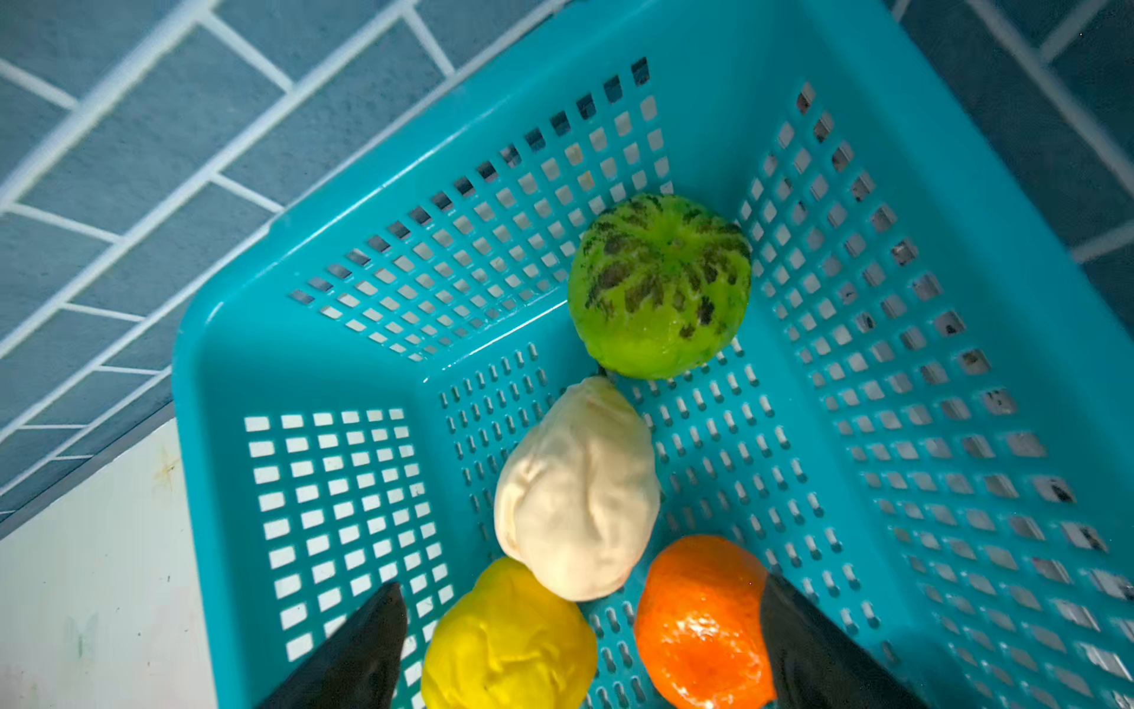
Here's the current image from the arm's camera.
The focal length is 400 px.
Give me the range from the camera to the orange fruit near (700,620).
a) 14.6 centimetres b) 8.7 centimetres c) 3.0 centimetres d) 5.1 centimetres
a
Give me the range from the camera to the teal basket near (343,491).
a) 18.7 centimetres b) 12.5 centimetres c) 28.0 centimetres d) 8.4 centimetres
a
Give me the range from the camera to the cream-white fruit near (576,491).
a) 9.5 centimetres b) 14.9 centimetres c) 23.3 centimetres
b
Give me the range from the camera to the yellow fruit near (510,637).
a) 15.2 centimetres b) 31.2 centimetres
a
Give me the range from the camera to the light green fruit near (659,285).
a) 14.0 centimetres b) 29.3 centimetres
a
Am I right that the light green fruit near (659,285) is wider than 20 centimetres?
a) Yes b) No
b
